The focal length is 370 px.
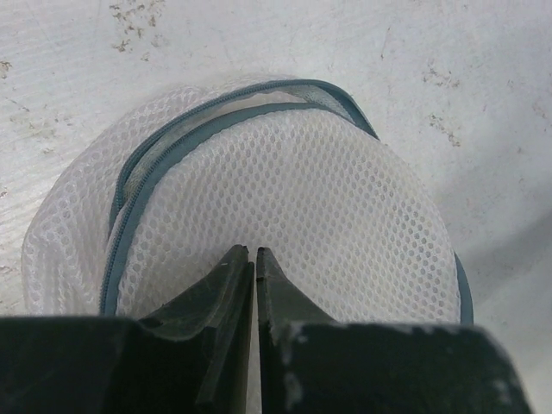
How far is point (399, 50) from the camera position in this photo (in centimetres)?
22.8

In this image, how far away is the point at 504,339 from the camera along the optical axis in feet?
0.84

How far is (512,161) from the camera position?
260 millimetres

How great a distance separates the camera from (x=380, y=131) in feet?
0.73

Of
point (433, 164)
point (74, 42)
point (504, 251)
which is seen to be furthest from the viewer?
point (504, 251)

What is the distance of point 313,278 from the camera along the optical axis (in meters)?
0.17

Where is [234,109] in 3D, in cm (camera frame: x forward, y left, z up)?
(16.8, 1.9, 4.4)

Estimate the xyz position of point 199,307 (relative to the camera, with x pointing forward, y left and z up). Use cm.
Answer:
(8.3, 1.7, -2.3)

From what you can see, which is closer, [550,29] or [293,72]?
[293,72]

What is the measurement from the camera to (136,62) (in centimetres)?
17.6

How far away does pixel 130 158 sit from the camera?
0.16 m

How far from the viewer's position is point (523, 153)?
0.865 ft

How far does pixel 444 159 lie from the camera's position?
239 mm

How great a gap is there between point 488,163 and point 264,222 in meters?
0.18

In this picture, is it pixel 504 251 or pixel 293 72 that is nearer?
pixel 293 72

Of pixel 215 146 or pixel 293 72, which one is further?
pixel 293 72

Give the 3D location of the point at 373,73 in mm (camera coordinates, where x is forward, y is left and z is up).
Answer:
(221, -57, 78)

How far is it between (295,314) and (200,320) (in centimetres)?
2.0

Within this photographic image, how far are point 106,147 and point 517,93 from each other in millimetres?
267

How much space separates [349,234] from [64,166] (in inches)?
5.25

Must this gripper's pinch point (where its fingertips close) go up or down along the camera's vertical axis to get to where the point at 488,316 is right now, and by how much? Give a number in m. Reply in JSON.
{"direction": "down", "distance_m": 0.054}

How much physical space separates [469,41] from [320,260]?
0.615 ft

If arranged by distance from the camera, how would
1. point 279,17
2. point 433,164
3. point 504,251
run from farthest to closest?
point 504,251 → point 433,164 → point 279,17

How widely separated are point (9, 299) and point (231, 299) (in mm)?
124

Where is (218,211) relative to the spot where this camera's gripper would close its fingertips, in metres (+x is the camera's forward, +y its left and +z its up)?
(-0.003, 0.013, 0.017)

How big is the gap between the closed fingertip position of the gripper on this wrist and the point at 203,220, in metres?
0.02

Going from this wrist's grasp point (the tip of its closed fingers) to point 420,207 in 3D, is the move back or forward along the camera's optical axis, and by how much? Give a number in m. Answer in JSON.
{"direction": "forward", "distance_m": 0.034}
